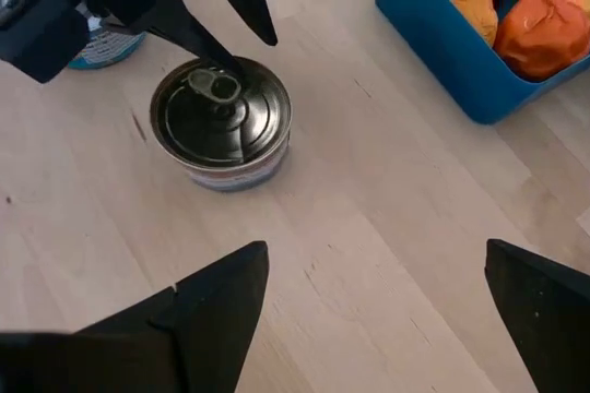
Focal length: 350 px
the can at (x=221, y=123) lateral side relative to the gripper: Left.
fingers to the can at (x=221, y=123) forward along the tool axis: 12 cm.
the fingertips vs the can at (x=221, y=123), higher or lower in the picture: Lower.
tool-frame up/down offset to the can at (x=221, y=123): Up 2 cm.
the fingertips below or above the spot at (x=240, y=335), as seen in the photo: Above.
